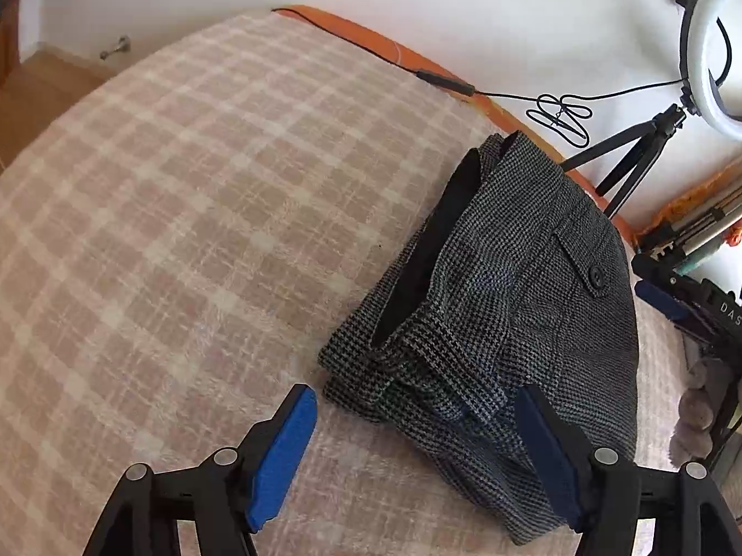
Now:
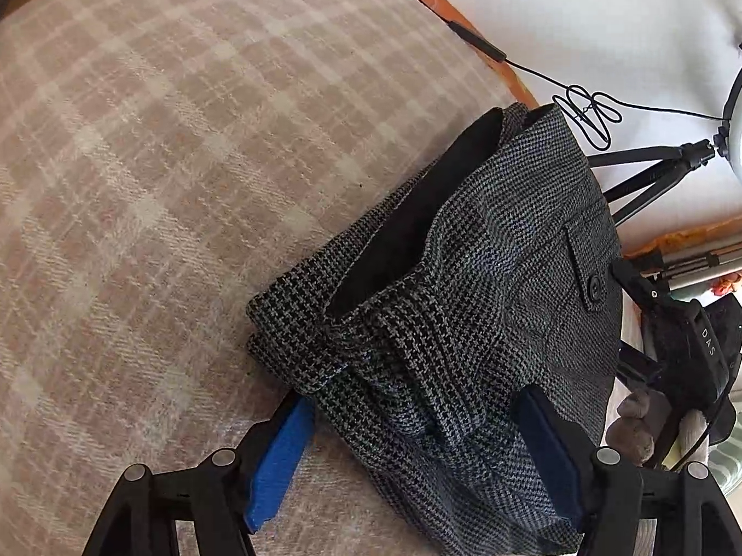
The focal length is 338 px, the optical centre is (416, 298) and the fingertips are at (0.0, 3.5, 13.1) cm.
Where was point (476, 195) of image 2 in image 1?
[467, 233]
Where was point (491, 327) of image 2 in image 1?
[498, 330]
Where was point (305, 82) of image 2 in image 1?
[314, 173]
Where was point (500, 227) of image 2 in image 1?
[494, 252]
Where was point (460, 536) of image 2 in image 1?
[517, 505]
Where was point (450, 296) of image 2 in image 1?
[462, 315]
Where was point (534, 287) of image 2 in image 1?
[538, 291]
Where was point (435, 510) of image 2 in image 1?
[487, 480]
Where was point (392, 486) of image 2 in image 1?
[449, 465]
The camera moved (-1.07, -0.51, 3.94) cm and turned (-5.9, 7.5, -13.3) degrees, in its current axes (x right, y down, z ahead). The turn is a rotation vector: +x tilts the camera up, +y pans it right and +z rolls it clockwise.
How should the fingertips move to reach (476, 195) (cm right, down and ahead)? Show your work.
In image 1: (467, 233)
Lens distortion: small
Without the rotation = (467, 233) rotated by (5.9, -7.5, 13.3) degrees = (441, 206)
Disparity in x = 441 - 476 = -35 px
Pixels from centre = 441 - 416 = 25 px
Depth = (focal length × move right - pixels from centre × move ahead) / disparity = (338 × (-1.07) - 25 × 3.94) / (-35) = (-361.66 - 98.5) / (-35) = -460.16 / (-35) = 13.1 cm
Right of the camera ≈ 2.4 cm
Down from the camera ≈ -4.2 cm
From the fingertips = (right, down, depth) - fingertips = (2.4, -4.2, 13.1) - (0.0, 3.5, 13.1) = (2.4, -7.7, 0.0) cm
Between the fingers? no
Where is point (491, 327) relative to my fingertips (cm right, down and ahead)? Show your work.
In image 1: (498, 330)
Lens distortion: small
Without the rotation = (498, 330) rotated by (5.9, -7.5, 13.3) degrees = (447, 307)
Disparity in x = 447 - 491 = -44 px
Pixels from centre = 447 - 416 = 31 px
Depth = (focal length × move right - pixels from centre × move ahead) / disparity = (338 × (-1.07) - 31 × 3.94) / (-44) = (-361.66 - 122.14) / (-44) = -483.8 / (-44) = 11.0 cm
Right of the camera = (x - centre x) × depth / focal length = (491 - 416) × 11.0 / 338 = 2.4 cm
Down from the camera = (y - centre y) × depth / focal length = (327 - 298) × 11.0 / 338 = 0.9 cm
From the fingertips = (right, down, depth) - fingertips = (2.4, 0.9, 11.0) - (0.0, 3.5, 13.1) = (2.4, -2.6, -2.1) cm
Between the fingers? no
